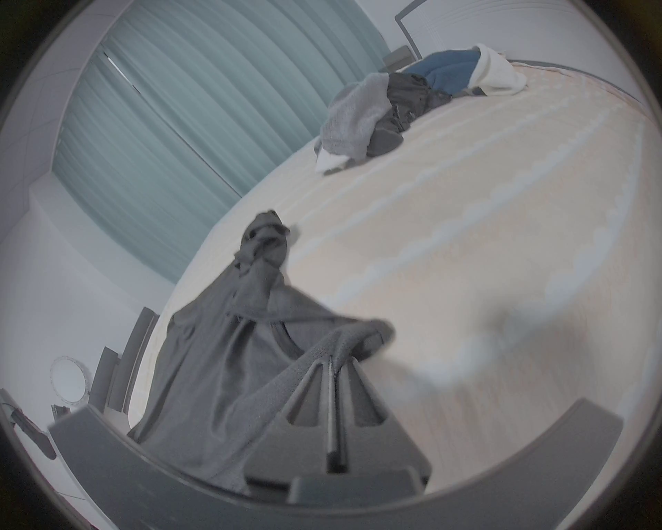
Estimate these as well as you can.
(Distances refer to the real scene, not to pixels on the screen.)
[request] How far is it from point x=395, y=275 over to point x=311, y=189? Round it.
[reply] Roughly 26 centimetres.
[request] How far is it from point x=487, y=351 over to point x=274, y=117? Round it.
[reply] Roughly 157 centimetres.
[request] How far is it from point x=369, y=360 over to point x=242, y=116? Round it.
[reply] Roughly 161 centimetres.
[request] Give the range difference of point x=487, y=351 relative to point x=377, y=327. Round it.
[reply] Close to -3 centimetres.
